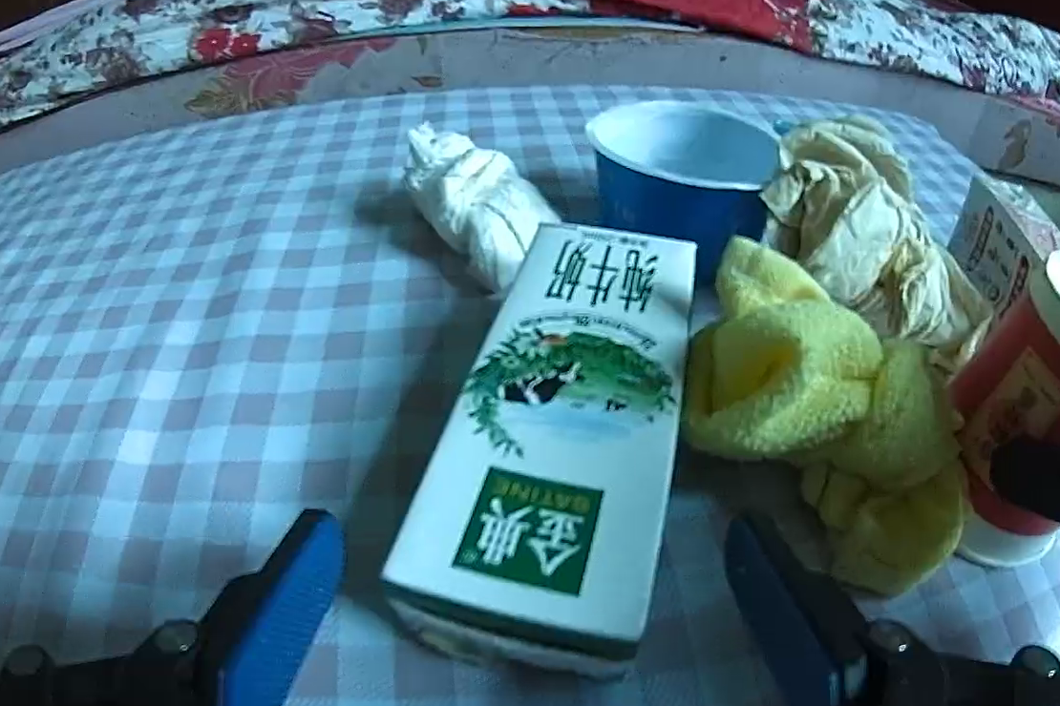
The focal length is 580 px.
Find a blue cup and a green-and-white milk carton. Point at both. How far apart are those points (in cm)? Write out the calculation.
Blue cup: at (681, 181), depth: about 18.8 cm
Green-and-white milk carton: at (557, 439), depth: about 12.9 cm
Offset in the image plane: about 9.1 cm
Depth offset = 18.8 - 12.9 = 5.9 cm
Distance = sqrt(offset in the image plane^2 + depth offset^2) = sqrt(9.1^2 + 5.9^2) = 10.8 cm
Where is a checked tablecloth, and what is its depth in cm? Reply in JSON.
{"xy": [70, 382], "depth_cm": 18.4}
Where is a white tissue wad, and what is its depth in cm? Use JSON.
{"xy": [471, 200], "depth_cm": 22.0}
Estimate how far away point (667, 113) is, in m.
0.237
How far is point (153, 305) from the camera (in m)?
0.217
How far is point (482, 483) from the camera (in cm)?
12.1
